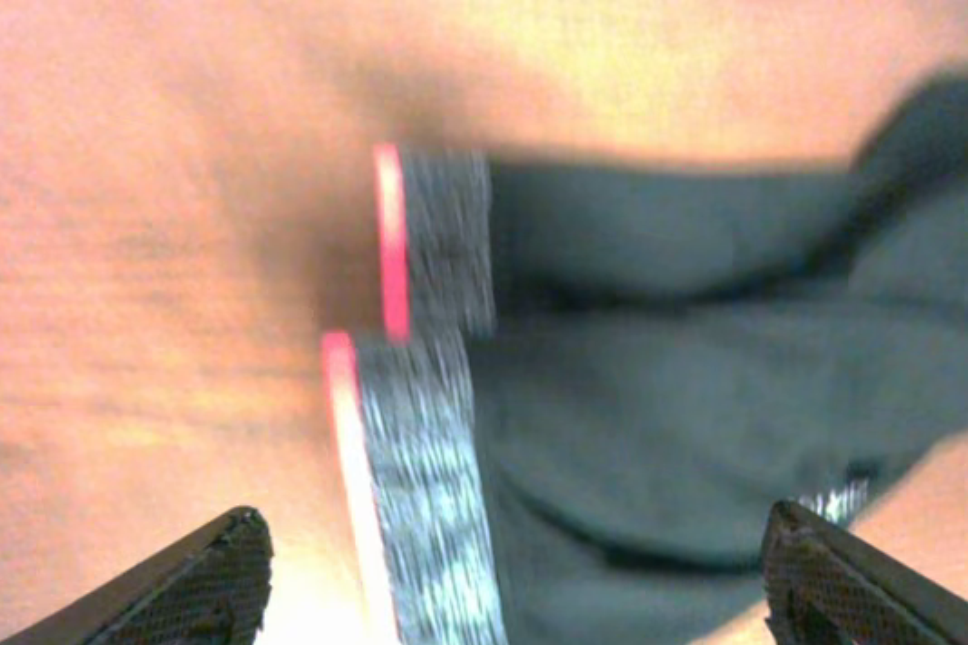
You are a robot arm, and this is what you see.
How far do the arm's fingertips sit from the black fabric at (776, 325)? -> Approximately 21.0 cm.
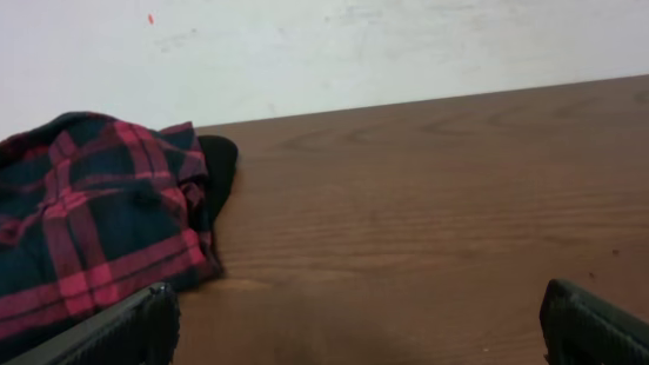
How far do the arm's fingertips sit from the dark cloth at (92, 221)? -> Approximately 24.5 cm.
